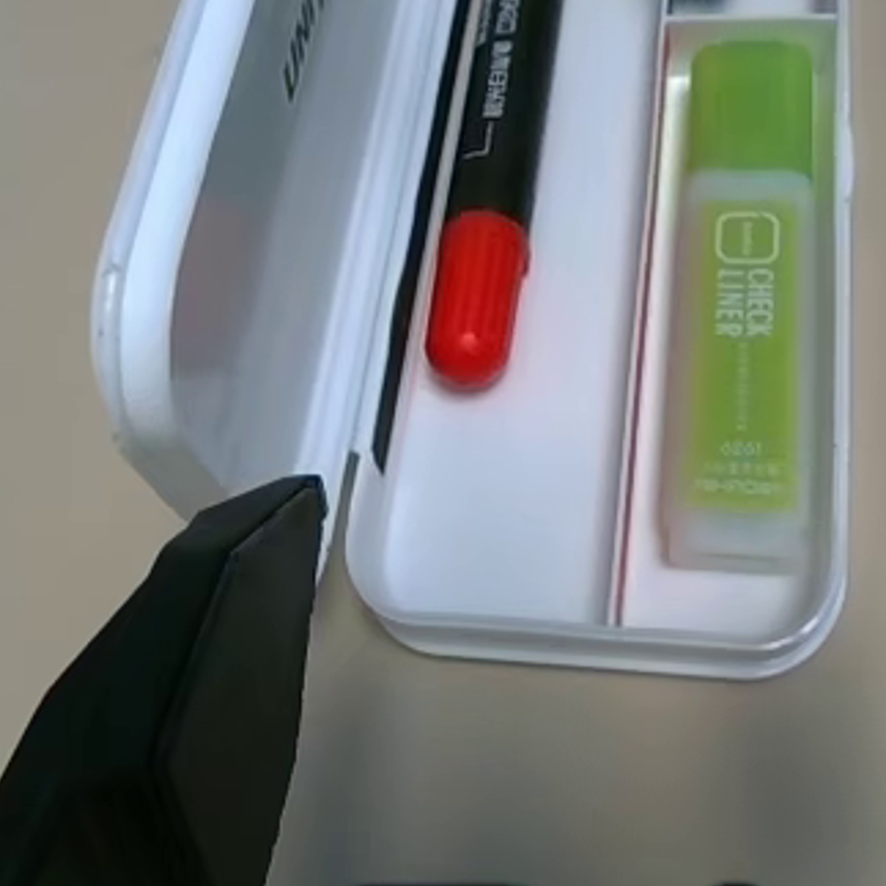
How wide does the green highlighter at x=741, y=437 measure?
Roughly 0.025 m.

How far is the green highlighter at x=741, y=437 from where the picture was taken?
Roughly 0.195 m.

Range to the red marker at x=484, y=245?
Roughly 0.210 m.

